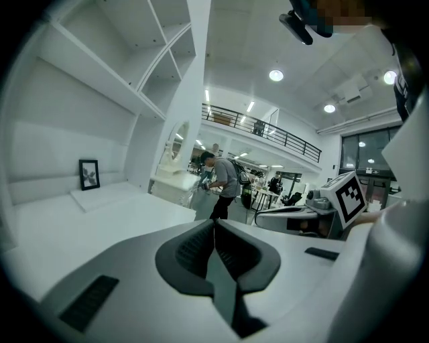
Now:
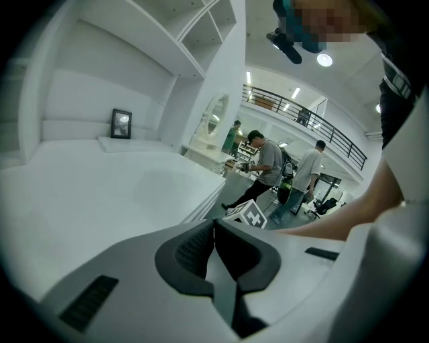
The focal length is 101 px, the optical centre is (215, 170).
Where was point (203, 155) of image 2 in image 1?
[170, 185]
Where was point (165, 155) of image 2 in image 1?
[137, 200]
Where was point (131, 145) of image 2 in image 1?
[103, 194]
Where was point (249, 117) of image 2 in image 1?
[209, 134]
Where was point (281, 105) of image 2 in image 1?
[237, 120]
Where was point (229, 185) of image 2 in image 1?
[201, 201]
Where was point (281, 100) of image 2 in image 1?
[238, 115]
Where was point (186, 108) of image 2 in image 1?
[149, 150]
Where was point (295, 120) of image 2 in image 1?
[252, 132]
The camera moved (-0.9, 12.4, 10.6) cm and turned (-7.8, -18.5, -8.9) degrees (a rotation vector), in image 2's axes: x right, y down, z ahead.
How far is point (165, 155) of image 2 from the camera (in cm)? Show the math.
Match in image 1: (137, 200)
Lens distortion: too large to triangulate
Depth: about 52.5 cm
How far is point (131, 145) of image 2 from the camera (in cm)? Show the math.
Match in image 1: (103, 194)
Lens distortion: too large to triangulate
Depth: about 43.7 cm
